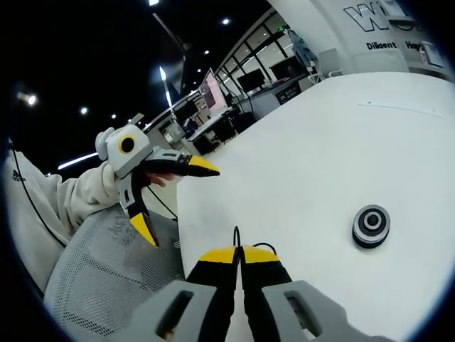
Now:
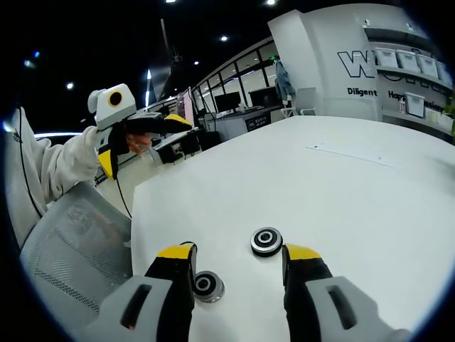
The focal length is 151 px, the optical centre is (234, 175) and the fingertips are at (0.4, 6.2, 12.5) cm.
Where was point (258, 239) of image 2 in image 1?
[364, 224]
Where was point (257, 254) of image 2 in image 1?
[362, 245]
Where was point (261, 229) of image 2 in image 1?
[363, 209]
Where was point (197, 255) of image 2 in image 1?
[279, 258]
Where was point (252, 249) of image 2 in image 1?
[354, 240]
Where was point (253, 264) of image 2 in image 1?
[359, 259]
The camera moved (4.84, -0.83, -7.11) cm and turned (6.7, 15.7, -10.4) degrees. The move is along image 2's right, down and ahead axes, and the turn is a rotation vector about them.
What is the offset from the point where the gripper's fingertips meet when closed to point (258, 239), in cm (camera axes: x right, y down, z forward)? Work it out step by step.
Same point in image 1: (364, 224)
Lens distortion: too large to triangulate
Estimated depth ≈ 18.5 cm
Right of the camera ≈ 3.2 cm
Down from the camera ≈ 8.4 cm
Offset = (right, down, depth) - fingertips = (3.2, 8.4, 18.5) - (0.4, 6.2, 12.5) = (2.8, 2.2, 6.0) cm
Between the fingers? no
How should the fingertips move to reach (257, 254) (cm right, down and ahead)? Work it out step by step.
Same point in image 1: (362, 245)
Lens distortion: too large to triangulate
Estimated depth ≈ 18.0 cm
Right of the camera ≈ 3.1 cm
Down from the camera ≈ 10.5 cm
Offset = (right, down, depth) - fingertips = (3.1, 10.5, 18.0) - (0.4, 6.2, 12.5) = (2.7, 4.3, 5.5) cm
Between the fingers? no
